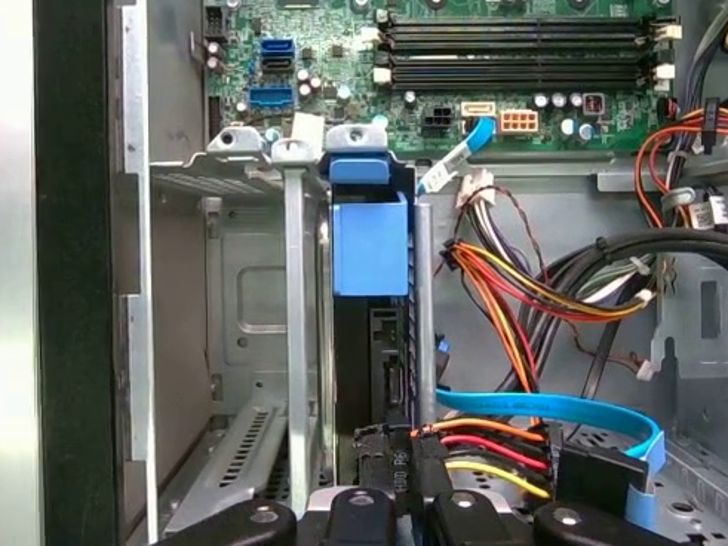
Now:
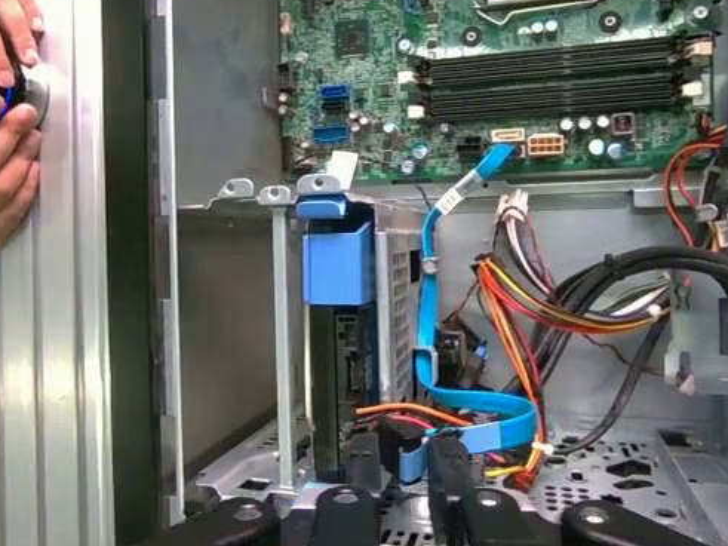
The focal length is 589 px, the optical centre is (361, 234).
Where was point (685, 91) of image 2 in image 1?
[659, 73]
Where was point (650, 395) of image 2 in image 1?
[610, 384]
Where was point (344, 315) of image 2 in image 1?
[381, 309]
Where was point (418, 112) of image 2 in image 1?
[386, 75]
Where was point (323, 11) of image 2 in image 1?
out of view
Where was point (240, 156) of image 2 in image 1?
[170, 114]
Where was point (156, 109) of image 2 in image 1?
[119, 18]
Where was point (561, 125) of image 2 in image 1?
[535, 101]
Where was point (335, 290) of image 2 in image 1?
[376, 276]
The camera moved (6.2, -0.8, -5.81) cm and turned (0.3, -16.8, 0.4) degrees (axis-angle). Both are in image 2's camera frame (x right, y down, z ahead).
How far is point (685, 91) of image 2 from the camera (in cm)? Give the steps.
In image 1: (659, 73)
Lens distortion: small
Without the rotation = (659, 73) rotated by (-0.3, 16.8, -0.4) degrees = (920, 36)
Parallax in x = 920 - 685 = 235 px
Pixels from centre = 920 - 361 = 559 px
Depth = (focal length · move right - pixels from centre · move ahead) / parallax = (589 · 6.2 - 559 · (-5.81)) / 235 = (3651.8 - (-3247.79)) / 235 = 6899.59 / 235 = 29.4 cm
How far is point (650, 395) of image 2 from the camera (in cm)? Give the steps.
In image 1: (610, 384)
Lens distortion: small
Without the rotation = (610, 384) rotated by (-0.3, 16.8, -0.4) degrees = (852, 415)
Parallax in x = 852 - 650 = 202 px
Pixels from centre = 852 - 361 = 491 px
Depth = (focal length · move right - pixels from centre · move ahead) / parallax = (589 · 6.2 - 491 · (-5.81)) / 202 = (3651.8 - (-2852.71)) / 202 = 6504.51 / 202 = 32.2 cm
